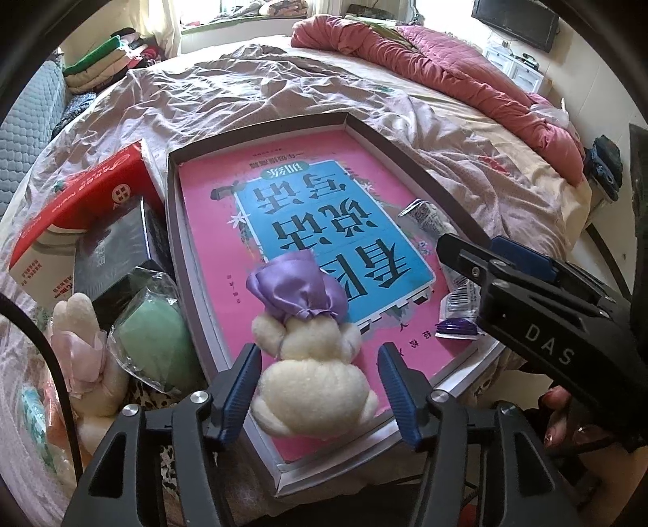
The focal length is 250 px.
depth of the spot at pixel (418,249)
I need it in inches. roughly 7.8 inches
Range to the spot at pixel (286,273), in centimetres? roughly 12.7 centimetres
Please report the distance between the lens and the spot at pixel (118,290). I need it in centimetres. roughly 10.6 centimetres
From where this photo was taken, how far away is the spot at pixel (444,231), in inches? roughly 6.4 inches
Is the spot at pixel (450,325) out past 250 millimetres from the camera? no
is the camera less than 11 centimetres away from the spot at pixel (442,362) no
